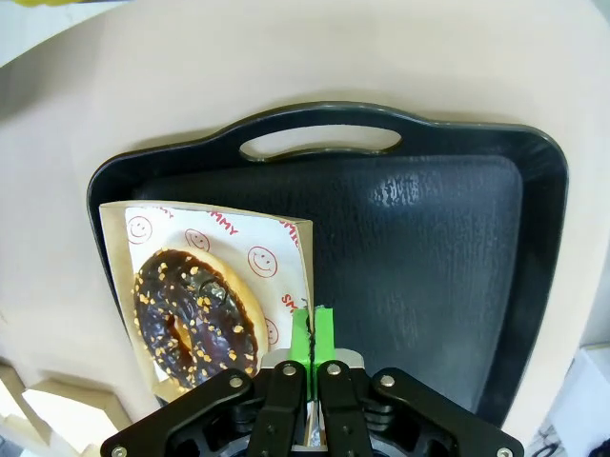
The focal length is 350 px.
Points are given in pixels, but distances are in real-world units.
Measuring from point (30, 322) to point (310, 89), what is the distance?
343mm

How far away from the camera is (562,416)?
1.252 meters

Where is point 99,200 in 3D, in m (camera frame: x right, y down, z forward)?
(-0.125, -0.022, 0.183)

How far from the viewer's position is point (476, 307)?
21.8 cm

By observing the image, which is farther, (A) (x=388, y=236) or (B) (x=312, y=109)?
(A) (x=388, y=236)

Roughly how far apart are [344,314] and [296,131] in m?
0.122

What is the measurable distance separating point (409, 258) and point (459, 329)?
2.88 inches

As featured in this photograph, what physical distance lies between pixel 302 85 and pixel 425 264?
0.430 ft

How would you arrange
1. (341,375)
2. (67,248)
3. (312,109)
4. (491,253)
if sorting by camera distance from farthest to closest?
(67,248) > (491,253) > (312,109) > (341,375)

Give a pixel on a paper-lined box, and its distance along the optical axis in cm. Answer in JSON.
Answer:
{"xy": [272, 249], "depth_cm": 15.2}

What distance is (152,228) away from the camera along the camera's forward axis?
16.8 centimetres

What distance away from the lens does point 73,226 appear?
221 mm

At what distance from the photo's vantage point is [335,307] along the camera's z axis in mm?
224

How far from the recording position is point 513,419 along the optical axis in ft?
0.888

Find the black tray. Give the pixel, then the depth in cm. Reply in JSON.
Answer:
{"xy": [429, 238], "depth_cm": 20.3}

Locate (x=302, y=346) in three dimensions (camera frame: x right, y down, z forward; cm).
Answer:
(-0.1, 4.0, 12.2)

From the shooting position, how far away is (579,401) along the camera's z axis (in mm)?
1153

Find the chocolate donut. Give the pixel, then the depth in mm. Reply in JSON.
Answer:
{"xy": [195, 319], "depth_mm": 161}

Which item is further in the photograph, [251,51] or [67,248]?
[67,248]

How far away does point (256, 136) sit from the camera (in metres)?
0.163
